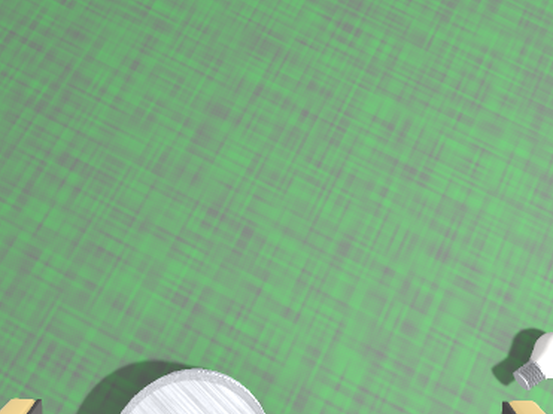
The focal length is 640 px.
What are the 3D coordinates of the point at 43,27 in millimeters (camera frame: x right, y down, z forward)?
(-148, -115, 394)

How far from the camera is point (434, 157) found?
39.8cm

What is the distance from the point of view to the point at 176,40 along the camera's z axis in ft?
1.311

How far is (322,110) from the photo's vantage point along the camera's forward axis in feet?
1.306

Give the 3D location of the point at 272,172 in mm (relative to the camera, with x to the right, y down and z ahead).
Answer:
(-3, -22, 388)

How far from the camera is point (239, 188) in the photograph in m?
0.384

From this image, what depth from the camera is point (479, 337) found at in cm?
37.9

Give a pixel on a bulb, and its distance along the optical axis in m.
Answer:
(550,359), 0.358 m

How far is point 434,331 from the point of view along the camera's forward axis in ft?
1.238

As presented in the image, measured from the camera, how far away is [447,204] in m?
0.393

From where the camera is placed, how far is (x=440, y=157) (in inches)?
15.69
